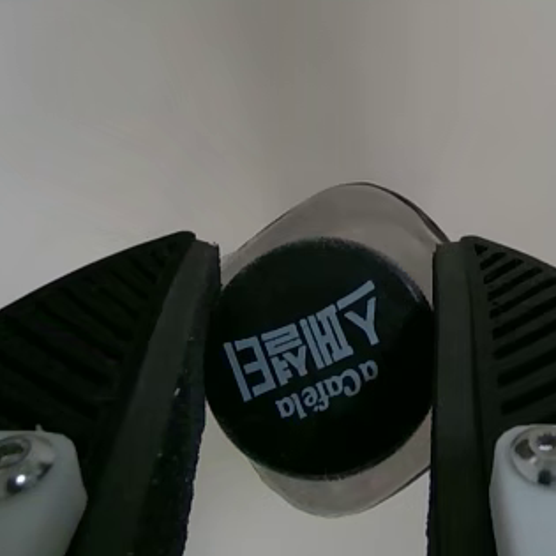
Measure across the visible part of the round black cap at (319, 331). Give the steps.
Real span ≈ 3.8 cm
Edge pixels: (319, 240), (319, 477)
Span in the image = 477 − 240 = 237 px
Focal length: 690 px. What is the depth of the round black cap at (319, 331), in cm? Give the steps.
Distance = focal length × real span / span in the image = 690 × 3.8 / 237 = 11.1 cm
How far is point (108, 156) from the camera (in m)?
0.354
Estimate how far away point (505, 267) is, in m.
0.116
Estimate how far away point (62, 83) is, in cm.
36.8
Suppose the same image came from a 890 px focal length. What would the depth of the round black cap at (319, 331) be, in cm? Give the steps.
Distance = focal length × real span / span in the image = 890 × 3.8 / 237 = 14.3 cm
